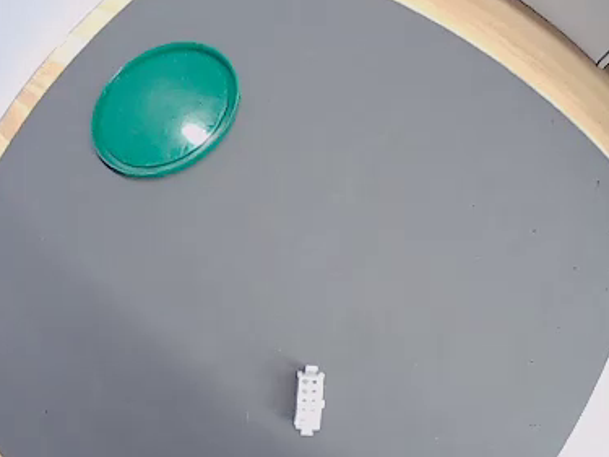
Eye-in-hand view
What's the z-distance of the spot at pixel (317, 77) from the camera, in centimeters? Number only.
23.7
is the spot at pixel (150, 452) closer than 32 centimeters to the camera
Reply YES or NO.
YES
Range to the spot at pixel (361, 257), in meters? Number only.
0.213
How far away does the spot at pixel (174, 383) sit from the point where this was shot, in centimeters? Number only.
20.0
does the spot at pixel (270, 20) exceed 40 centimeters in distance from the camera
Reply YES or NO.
NO
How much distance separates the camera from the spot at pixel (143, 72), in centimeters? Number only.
23.6
